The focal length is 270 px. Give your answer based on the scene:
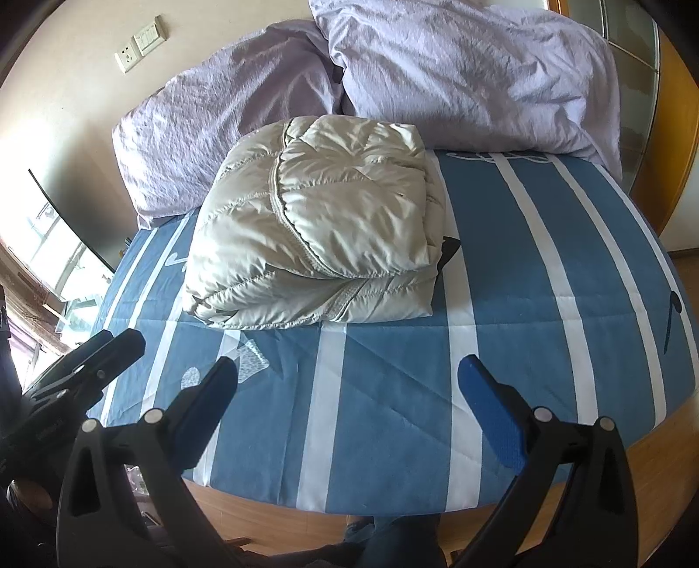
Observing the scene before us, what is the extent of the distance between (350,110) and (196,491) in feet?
1.961

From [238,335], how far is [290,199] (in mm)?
172

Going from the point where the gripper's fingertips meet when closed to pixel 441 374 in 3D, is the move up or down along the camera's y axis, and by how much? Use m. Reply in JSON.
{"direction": "down", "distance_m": 0.042}

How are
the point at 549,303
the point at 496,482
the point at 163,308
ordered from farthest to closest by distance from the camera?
the point at 163,308 > the point at 549,303 > the point at 496,482

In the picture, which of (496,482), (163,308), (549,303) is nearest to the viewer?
(496,482)

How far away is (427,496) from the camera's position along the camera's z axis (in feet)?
0.521

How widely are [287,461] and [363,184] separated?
0.252m

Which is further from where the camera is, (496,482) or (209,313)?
(209,313)

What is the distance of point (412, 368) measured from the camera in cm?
22.7

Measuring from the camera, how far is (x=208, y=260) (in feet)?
0.740

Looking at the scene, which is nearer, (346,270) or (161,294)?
(346,270)

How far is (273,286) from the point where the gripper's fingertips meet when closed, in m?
0.108

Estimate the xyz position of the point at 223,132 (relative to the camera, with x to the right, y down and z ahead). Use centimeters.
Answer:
(-22.6, -28.0, 39.2)

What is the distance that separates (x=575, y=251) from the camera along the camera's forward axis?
9.52 inches

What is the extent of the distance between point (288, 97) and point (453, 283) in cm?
40.9

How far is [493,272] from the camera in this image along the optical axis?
10.24 inches

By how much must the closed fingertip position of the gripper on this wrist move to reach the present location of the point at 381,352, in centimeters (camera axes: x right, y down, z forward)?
(3.0, 2.6, 11.5)

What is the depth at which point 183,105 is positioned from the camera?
0.359 meters

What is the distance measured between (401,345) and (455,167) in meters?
0.308

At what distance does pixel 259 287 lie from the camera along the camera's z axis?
211mm

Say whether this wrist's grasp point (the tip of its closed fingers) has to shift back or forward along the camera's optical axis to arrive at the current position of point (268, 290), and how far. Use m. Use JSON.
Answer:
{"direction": "forward", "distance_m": 0.085}

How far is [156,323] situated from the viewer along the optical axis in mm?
344

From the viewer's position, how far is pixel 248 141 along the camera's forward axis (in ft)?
1.001

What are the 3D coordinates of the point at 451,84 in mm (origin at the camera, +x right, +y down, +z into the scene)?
(158, -309, 302)

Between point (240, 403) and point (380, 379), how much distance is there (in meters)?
0.147

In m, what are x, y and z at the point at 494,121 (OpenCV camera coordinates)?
(0.239, -0.267, 0.327)

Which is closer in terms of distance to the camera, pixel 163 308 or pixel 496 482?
pixel 496 482
